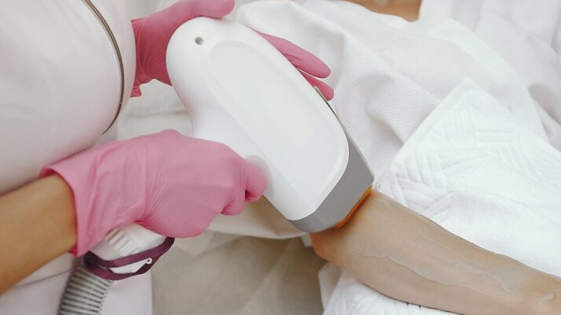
Operator: Estimate the distance from the camera to the pink latex glove at (156, 185).
A: 143.7 centimeters
B: 69.7 centimeters
Robot: B
Operator: the depth at the point at (232, 277)?
A: 98.1 centimeters
B: 252.7 centimeters
C: 157.5 centimeters
Robot: A
Operator: How far do you reckon the laser hair removal handpiece at (268, 120) is from the pink latex glove at (156, 185)?
A: 23.2 centimeters
B: 10.7 centimeters
Robot: B
Operator: In terms of depth, which comes first from the camera: the point at (18, 220) or the point at (247, 155)?
A: the point at (247, 155)
B: the point at (18, 220)
Robot: B
